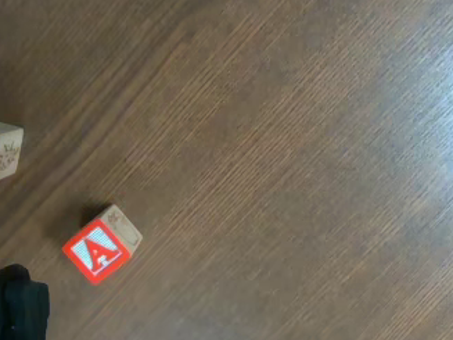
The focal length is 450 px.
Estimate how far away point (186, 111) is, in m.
0.28
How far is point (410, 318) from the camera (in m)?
0.31
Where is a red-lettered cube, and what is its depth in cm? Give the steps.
Pixel: (100, 249)
Edges: (78, 268), (130, 223)
Size in pixels = sqrt((130 - 78)^2 + (268 - 223)^2) = 69 px
Physical size ≈ 3.9 cm
Distance = focal length * physical size / size in pixels = 450 * 3.9 / 69 = 25.4 cm
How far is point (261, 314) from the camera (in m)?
0.30
